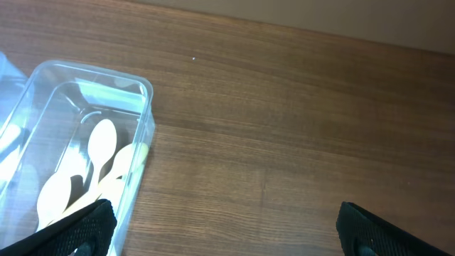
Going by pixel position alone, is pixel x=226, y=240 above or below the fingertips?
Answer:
below
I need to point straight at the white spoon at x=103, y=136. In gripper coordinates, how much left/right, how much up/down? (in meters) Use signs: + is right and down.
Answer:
(-0.169, 0.071)
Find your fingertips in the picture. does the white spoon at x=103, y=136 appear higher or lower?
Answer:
higher
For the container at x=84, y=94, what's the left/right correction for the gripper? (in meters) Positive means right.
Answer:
-0.196
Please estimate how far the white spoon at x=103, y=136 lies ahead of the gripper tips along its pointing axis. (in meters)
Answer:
0.208
